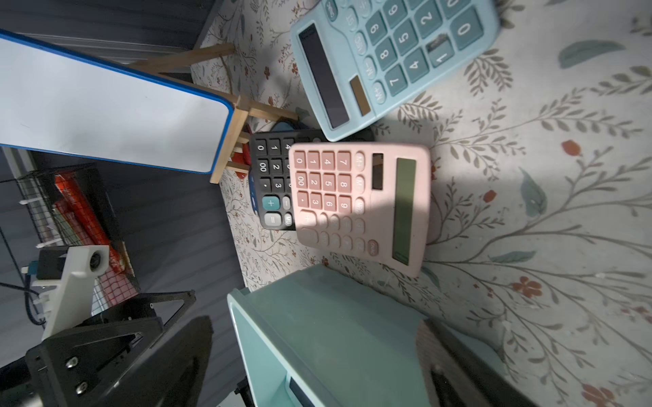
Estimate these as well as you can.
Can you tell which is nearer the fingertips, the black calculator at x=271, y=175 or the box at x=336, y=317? box
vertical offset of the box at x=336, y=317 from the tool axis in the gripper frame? down 0.129 m
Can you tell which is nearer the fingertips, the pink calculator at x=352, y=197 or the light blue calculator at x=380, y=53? pink calculator
